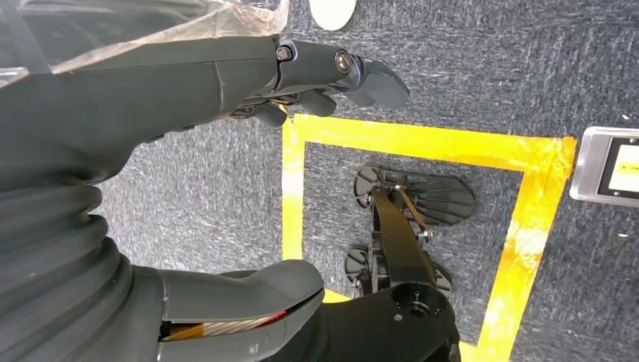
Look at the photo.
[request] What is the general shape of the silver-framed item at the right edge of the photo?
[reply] Rectangular with rounded corners.
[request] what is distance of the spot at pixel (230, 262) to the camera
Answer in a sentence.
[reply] The camera sees the spot at pixel (230, 262) at a depth of 103.8 cm.
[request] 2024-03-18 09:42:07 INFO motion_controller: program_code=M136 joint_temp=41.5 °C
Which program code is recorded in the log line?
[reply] The recorded program code is M136.
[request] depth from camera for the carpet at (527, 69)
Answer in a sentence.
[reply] The z-distance from the camera to the carpet at (527, 69) is 53.2 cm.
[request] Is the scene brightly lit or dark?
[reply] Brightly lit.
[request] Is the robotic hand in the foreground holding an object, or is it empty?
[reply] It is empty.
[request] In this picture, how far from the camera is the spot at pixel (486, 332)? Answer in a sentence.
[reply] The camera sees the spot at pixel (486, 332) at a depth of 69.1 cm.
